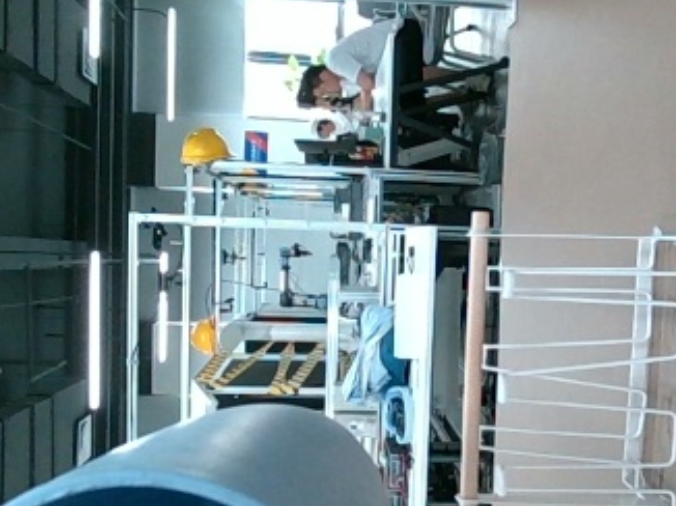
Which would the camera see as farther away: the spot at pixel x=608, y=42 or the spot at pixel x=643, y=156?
The spot at pixel x=608, y=42
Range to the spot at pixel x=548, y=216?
42.5 inches
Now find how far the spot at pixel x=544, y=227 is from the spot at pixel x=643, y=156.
13.8 inches
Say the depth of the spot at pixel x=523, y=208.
48.0 inches
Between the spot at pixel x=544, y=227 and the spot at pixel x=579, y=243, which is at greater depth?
The spot at pixel x=544, y=227
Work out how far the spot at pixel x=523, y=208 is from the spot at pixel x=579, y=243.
11.5 inches
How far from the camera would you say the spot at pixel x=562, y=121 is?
40.4 inches
